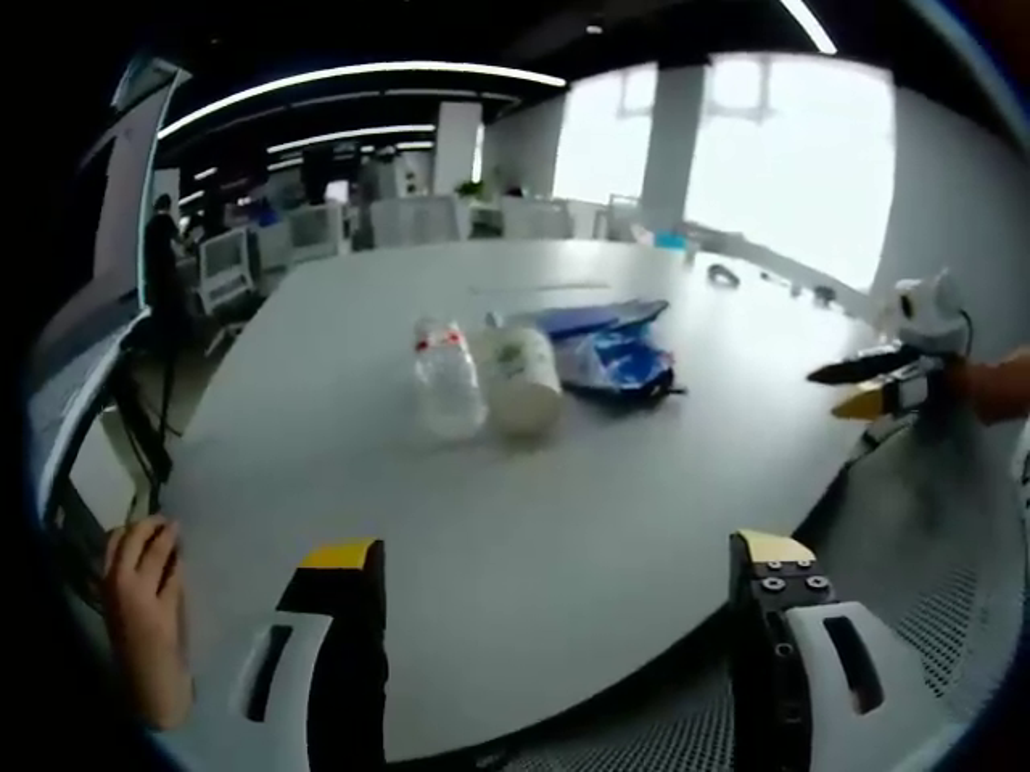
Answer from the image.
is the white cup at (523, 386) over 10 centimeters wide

nope

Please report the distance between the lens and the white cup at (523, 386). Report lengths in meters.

roughly 0.255 meters

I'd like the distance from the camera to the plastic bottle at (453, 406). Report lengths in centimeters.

roughly 26.1 centimeters

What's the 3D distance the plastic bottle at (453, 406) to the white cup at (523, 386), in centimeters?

roughly 5.9 centimeters

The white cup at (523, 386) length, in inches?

roughly 3.8 inches

